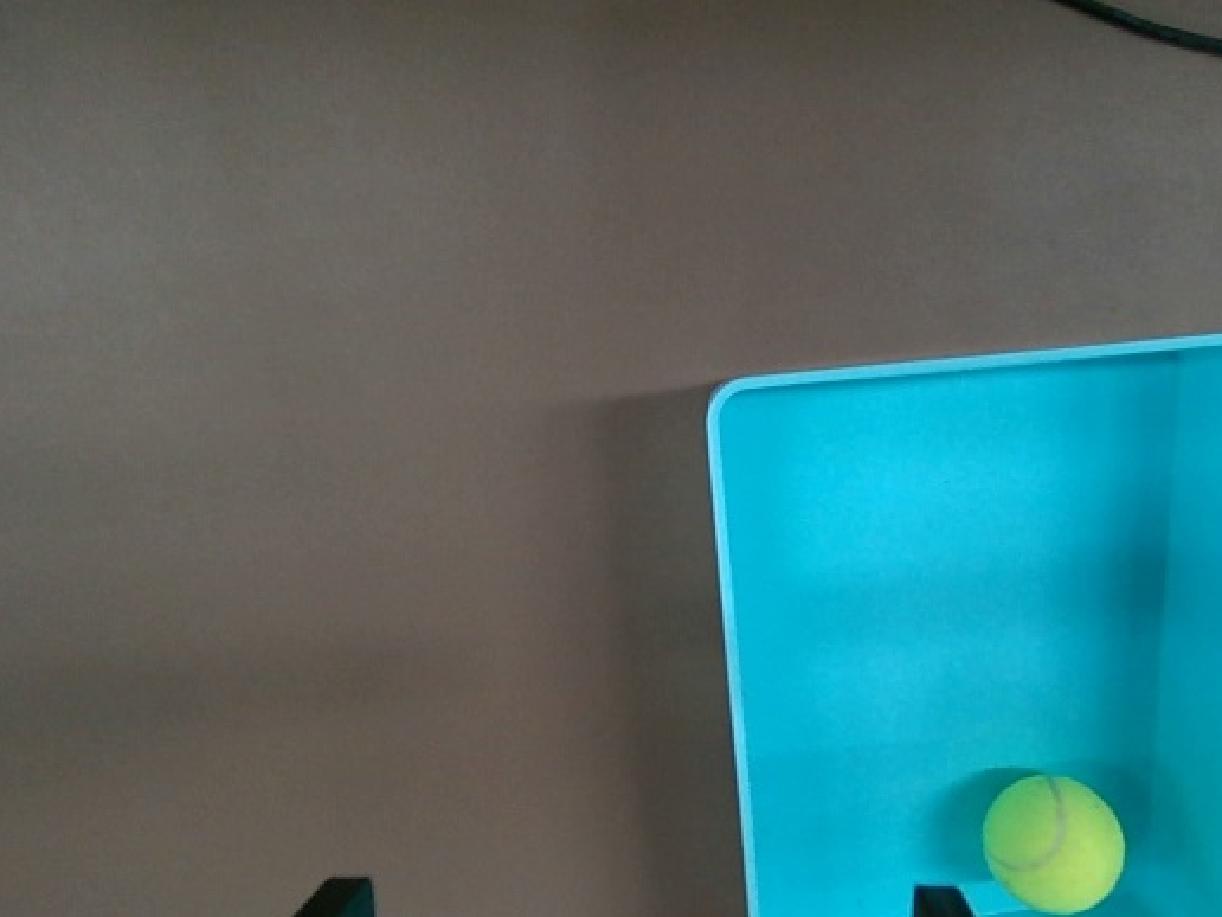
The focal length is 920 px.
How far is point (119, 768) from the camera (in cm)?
42.7
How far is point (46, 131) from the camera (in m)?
0.355
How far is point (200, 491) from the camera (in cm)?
39.7
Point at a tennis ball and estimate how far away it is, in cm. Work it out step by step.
Location: (1055, 847)
Edges: (1008, 890), (1098, 799)
Size in pixels = √((1098 - 1008)² + (890 - 799)²) = 128 px
True size ≈ 6.1 cm
Depth = focal length · true size / size in pixels = 920 · 6.1 / 128 = 43.8 cm
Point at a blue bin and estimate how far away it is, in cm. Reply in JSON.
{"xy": [1055, 562], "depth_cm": 44.8}
